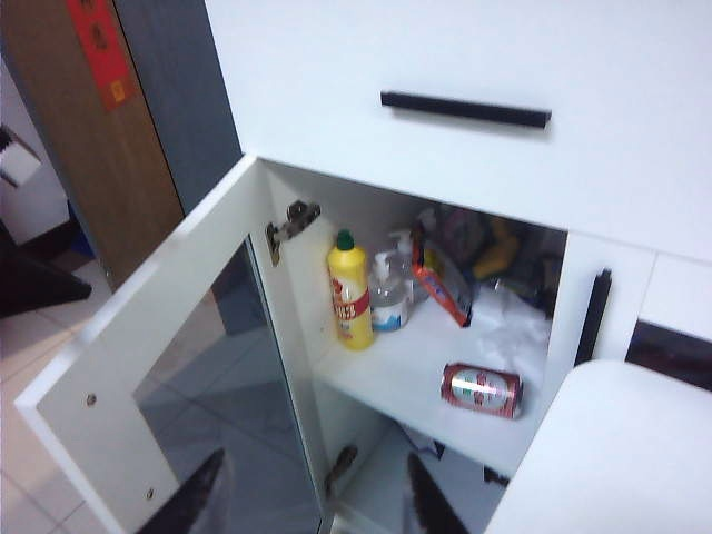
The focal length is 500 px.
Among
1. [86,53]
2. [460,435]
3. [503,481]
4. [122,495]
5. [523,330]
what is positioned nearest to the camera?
[122,495]

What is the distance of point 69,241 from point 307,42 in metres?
1.985

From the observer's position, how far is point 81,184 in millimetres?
1716

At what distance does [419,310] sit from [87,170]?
1.361 m

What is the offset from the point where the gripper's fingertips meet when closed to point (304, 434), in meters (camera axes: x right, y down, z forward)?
(-0.092, 0.256, 0.784)

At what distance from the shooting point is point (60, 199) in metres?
2.028

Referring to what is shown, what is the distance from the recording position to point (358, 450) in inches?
43.72

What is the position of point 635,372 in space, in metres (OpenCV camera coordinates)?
(0.238, 0.093, 0.443)

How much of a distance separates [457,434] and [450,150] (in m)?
0.451

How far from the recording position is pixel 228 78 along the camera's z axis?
1.888 ft

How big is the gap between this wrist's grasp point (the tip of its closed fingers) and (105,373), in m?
0.353

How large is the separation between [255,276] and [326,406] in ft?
1.293

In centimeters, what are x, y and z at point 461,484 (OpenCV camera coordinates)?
(21.2, 47.0, 109.0)

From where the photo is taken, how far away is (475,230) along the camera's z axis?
101.7cm

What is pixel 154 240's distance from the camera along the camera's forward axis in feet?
6.717

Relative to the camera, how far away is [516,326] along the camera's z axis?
88.6 centimetres

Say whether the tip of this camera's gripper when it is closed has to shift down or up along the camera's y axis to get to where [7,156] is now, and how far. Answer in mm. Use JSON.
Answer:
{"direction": "up", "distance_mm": 105}

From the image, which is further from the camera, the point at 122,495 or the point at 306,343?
the point at 306,343

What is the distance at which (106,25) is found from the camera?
1717 mm

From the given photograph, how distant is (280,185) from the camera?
0.676 m

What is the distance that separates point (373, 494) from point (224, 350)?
65.9cm

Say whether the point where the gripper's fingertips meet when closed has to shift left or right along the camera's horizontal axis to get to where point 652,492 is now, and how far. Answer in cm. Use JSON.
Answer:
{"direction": "right", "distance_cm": 21.3}

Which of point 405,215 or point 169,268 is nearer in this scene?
point 169,268

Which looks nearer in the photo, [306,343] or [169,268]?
[169,268]

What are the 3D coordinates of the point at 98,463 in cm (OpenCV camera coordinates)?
(-20.1, 15.1, 38.7)

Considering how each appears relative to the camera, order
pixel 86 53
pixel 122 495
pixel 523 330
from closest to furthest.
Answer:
pixel 122 495, pixel 523 330, pixel 86 53

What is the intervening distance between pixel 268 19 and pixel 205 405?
1.354 feet
